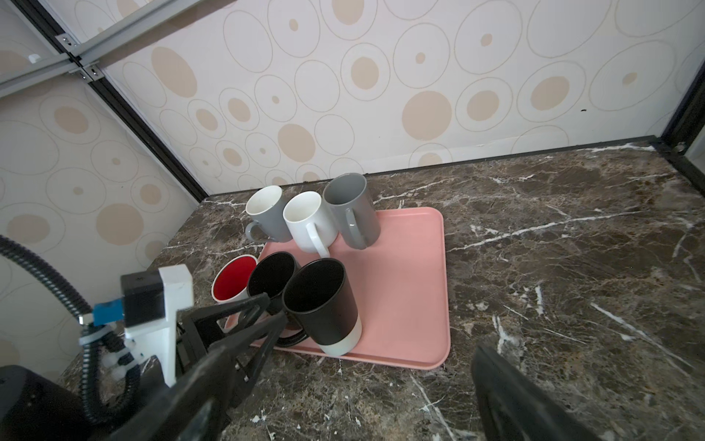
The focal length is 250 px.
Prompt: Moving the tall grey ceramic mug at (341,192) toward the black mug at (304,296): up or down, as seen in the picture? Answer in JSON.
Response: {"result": "down"}

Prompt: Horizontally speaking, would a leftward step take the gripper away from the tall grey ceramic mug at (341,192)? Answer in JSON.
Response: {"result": false}

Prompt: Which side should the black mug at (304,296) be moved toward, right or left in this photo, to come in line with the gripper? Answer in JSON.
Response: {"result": "right"}

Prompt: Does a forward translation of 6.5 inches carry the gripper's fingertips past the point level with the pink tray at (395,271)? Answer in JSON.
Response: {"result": false}

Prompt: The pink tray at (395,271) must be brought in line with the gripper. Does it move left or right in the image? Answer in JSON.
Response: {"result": "left"}

